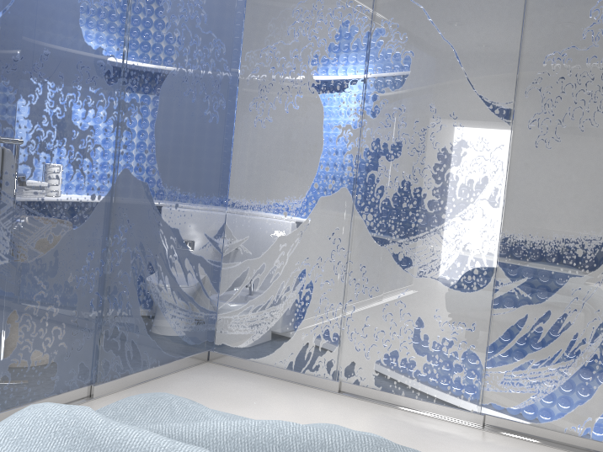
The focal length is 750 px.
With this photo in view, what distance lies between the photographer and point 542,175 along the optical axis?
3920mm

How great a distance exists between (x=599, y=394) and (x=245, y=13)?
3.01 meters

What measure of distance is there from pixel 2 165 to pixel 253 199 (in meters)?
1.74

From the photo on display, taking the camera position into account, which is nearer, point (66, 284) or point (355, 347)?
point (66, 284)

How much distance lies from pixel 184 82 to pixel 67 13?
926 millimetres

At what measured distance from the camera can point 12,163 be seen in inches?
130

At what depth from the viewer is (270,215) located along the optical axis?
4629mm

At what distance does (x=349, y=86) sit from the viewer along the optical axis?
172 inches

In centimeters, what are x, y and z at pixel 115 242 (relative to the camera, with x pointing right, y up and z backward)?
(-98, -9, -395)

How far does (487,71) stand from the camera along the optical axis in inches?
158

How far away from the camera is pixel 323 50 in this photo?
14.5ft

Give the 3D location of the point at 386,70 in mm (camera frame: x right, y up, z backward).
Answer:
(493, 899, -4277)

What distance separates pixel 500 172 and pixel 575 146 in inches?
15.8

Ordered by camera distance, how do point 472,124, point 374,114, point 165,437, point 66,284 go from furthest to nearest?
point 374,114, point 472,124, point 66,284, point 165,437

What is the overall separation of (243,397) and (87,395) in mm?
848

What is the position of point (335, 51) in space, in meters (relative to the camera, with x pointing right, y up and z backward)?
(0.20, 1.03, -4.40)

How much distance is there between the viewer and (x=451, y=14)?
4.09m

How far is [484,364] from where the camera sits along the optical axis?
4.07 m

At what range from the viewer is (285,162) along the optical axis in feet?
15.0

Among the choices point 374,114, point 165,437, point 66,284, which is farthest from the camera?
point 374,114

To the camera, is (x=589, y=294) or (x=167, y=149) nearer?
(x=589, y=294)

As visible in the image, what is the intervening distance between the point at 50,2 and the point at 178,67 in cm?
96

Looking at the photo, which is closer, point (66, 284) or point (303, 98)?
point (66, 284)
